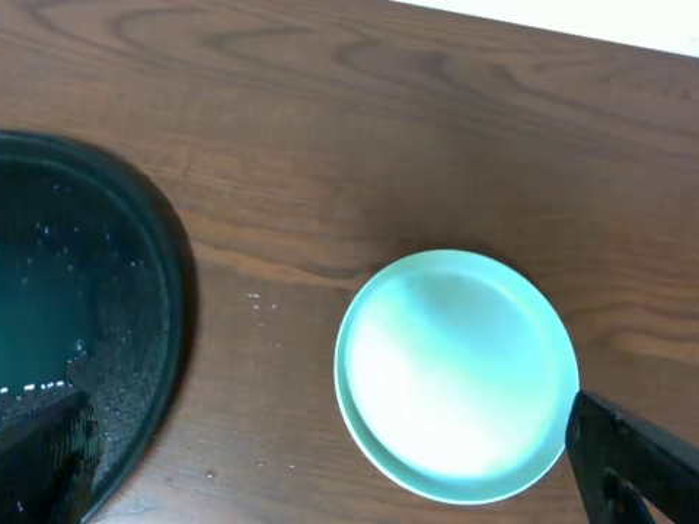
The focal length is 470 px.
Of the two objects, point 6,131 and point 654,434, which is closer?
point 654,434

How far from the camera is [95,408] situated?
34.3cm

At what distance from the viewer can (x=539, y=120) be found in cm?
48.4

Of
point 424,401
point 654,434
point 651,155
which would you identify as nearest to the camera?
point 654,434

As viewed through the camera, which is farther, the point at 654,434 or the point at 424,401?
the point at 424,401

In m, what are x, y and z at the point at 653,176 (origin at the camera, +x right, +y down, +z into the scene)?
(0.296, -0.083, 0.473)

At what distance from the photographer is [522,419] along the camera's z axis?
0.37 metres

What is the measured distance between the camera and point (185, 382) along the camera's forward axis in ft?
1.18

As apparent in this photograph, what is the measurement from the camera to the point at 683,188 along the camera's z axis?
47.2 cm

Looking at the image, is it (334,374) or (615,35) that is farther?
(615,35)

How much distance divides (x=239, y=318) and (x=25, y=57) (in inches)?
13.71

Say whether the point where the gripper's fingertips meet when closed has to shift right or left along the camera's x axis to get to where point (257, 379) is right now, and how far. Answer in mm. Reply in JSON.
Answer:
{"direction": "left", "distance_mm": 68}

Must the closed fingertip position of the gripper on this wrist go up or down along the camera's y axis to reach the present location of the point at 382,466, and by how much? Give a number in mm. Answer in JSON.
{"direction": "down", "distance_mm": 112}

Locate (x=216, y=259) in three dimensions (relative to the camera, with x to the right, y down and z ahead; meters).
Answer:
(-0.114, -0.002, 0.398)

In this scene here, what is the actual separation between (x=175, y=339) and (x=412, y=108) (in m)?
0.31

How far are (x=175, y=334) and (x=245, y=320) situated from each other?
0.181 feet

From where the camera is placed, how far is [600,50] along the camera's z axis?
52.6 cm

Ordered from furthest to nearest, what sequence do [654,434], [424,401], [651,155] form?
[651,155] > [424,401] > [654,434]

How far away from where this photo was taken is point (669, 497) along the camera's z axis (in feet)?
0.23

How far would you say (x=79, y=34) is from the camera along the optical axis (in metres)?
0.47

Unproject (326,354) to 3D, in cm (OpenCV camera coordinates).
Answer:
(-1.8, 7.4, 37.9)

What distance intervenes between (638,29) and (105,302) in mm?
596

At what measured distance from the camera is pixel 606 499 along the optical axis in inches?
3.37

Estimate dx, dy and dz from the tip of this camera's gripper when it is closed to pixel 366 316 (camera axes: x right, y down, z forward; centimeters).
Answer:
(1.8, 0.9, 28.4)

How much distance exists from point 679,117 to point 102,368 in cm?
60.1

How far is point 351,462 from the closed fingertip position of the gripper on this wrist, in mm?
282

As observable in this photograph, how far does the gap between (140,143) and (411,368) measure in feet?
1.04
